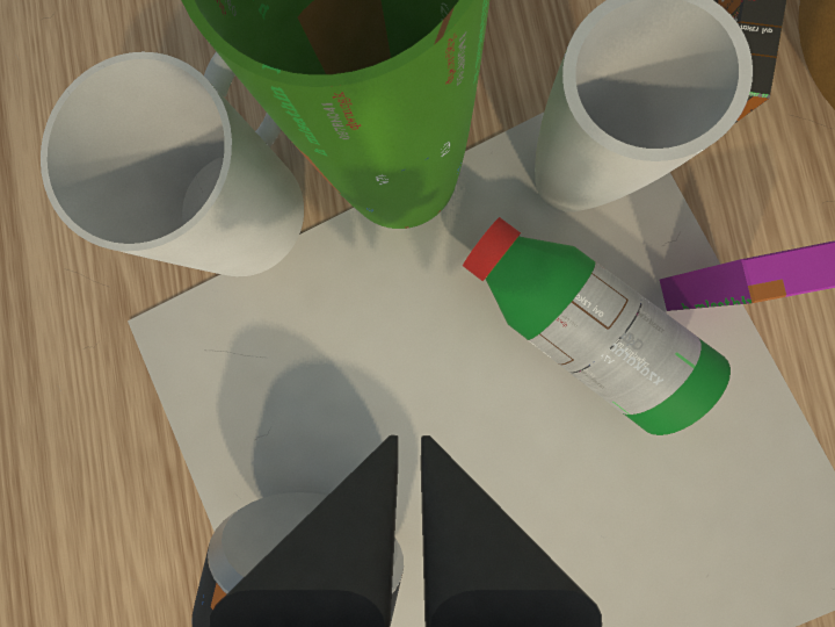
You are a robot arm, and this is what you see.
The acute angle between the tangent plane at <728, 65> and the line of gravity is 1 deg.
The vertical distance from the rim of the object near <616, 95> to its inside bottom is 83 millimeters.
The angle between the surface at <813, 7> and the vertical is 18 deg.
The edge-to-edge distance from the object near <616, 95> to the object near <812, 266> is 44 millimeters.
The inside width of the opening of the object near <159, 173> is 74 millimeters.
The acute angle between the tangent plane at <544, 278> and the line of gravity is 64 deg.
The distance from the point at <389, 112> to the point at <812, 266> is 170 millimeters.
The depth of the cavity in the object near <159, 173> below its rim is 76 millimeters.
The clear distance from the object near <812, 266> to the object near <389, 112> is 118 millimeters.
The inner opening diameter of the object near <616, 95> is 52 millimeters.
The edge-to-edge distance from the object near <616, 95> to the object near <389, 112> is 28 millimeters.
